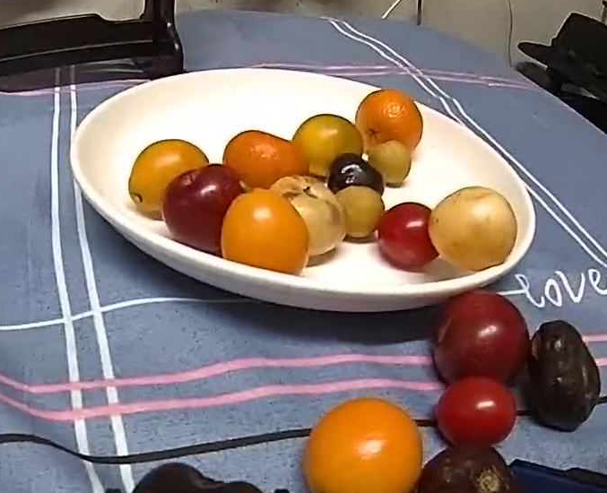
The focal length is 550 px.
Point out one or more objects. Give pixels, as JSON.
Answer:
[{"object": "white plate", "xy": [124, 203]}]

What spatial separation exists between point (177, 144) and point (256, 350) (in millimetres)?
113

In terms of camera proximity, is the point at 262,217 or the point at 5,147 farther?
the point at 5,147

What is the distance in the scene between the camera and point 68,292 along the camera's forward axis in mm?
224

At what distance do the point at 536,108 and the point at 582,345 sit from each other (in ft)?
1.192

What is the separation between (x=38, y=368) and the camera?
19.2 cm

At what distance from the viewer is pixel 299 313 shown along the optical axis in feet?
0.784

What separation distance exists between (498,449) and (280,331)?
10.2cm

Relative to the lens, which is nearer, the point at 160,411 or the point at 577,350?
the point at 160,411

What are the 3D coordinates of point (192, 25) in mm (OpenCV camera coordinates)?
(-108, -245, 561)

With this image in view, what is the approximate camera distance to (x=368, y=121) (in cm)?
35.4

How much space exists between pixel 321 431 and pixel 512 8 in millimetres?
1404

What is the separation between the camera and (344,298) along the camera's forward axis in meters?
0.210

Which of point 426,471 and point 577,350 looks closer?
point 426,471

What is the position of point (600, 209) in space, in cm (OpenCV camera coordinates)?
(22.5, -3.9, 37.5)

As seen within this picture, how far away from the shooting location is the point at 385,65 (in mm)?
510

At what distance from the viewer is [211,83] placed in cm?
37.8

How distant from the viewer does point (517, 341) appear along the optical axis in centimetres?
20.8
